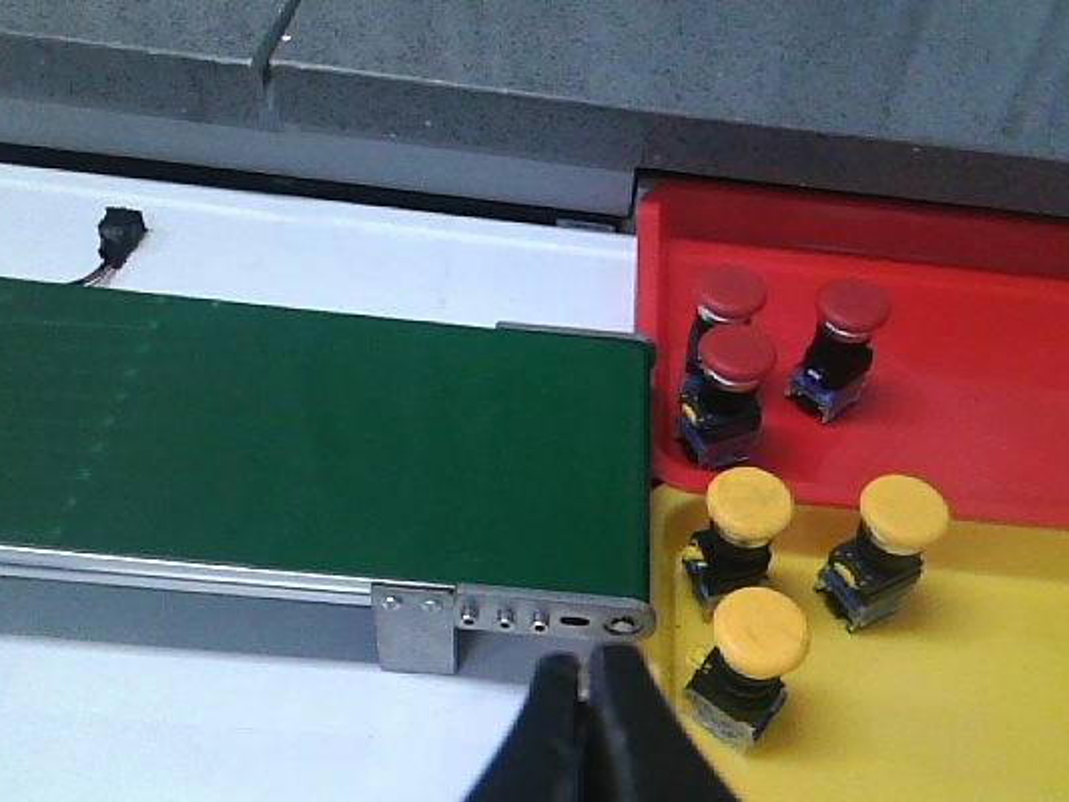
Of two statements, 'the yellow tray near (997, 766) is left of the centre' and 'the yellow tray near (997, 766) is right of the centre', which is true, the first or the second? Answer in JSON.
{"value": "the second"}
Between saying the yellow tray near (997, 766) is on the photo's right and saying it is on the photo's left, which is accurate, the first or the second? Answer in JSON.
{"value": "the first"}
